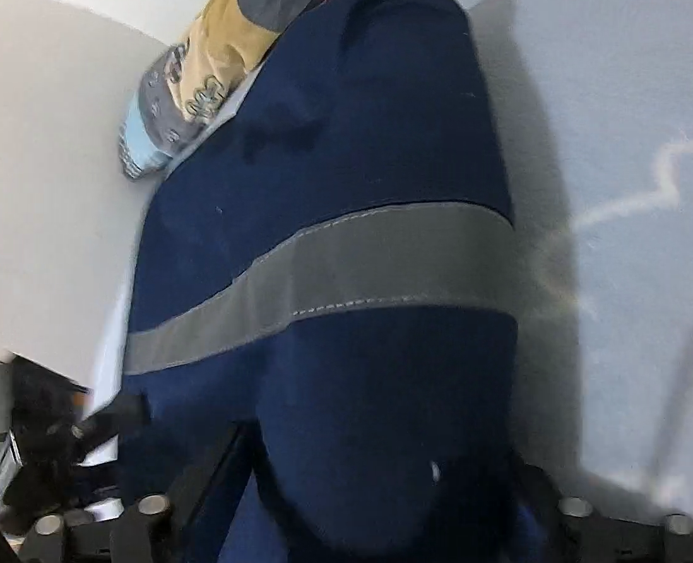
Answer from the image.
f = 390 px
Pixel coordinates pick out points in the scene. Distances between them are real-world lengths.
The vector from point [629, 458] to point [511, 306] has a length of two inches.
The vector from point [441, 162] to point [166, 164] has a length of thirty-seven inches.
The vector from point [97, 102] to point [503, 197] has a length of forty-six inches.
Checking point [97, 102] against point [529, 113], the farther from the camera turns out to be point [97, 102].
